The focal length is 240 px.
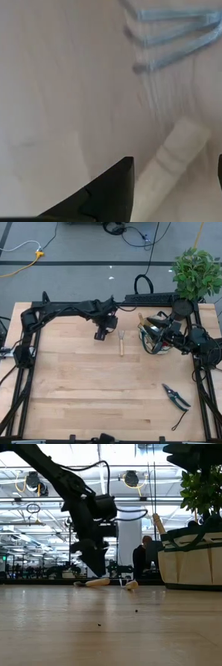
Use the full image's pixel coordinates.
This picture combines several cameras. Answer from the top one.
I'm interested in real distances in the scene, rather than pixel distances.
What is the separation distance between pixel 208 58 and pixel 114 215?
100 millimetres

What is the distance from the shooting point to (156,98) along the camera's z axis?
0.139 m

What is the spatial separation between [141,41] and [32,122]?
0.281 ft

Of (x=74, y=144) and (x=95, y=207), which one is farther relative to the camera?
(x=74, y=144)

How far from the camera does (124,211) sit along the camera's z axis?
0.083 meters

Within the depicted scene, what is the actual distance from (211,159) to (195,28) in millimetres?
75

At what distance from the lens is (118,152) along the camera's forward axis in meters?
0.145

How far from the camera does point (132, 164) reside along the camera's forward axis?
9.7cm

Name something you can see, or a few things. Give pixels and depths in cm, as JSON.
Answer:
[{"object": "pale wooden tool handle", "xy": [165, 170], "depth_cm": 13.5}]

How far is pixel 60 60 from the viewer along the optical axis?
15.9cm

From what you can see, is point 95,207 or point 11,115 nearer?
point 95,207

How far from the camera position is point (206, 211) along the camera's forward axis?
12.7 cm

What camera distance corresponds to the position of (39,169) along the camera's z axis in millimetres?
161

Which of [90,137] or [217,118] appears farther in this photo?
[90,137]

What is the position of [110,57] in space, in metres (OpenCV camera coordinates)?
(0.000, -0.032, 0.149)

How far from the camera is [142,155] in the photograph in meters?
0.140

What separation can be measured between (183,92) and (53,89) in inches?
3.19

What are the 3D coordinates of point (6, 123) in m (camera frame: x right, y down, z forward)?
(-0.067, 0.008, 0.170)
